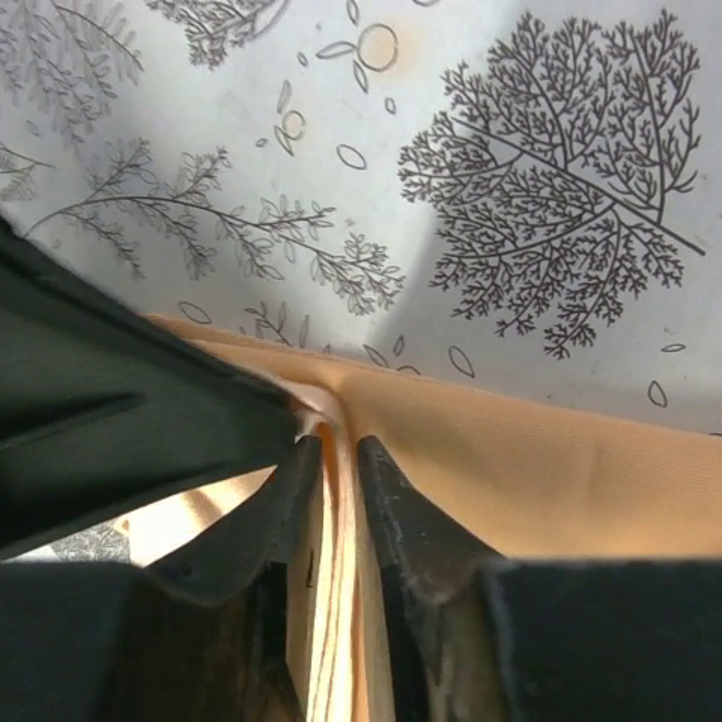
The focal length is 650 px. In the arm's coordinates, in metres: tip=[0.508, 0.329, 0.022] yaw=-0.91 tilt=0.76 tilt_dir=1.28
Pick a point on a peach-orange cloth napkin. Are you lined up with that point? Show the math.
Peach-orange cloth napkin: at (563, 482)
Where the gripper would land, going straight down: (343, 444)
Error right in the picture: about 0.049 m
Error up in the picture: about 0.000 m
Picture right, in the arm's axes = (cos(yaw), sin(yaw)) = (cos(-0.91), sin(-0.91)) = (0.614, -0.790)
Picture up, in the arm's axes = (-sin(yaw), cos(yaw)) = (0.790, 0.614)
Move = error right * picture right + error up * picture up = 0.049 * (0.614, -0.790) + 0.000 * (0.790, 0.614) = (0.030, -0.039) m
Goal = tip + move = (0.508, 0.329) + (0.030, -0.039) = (0.538, 0.290) m
Distance to move = sqrt(0.030^2 + (-0.039)^2) = 0.049 m
Lined up (within 0.02 m)? 0.049 >= 0.02, so no
